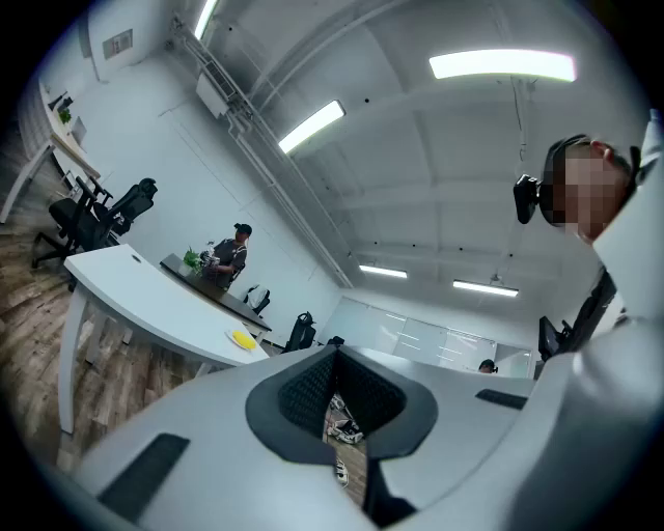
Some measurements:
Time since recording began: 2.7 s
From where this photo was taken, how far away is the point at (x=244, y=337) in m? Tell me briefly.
Roughly 0.70 m from the viewpoint.

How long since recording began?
2.7 s

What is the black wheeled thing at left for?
It is normally used for sitting on, such as when working.

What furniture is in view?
There are white desks, a dark-topped table and black office chairs.

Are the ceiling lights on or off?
On

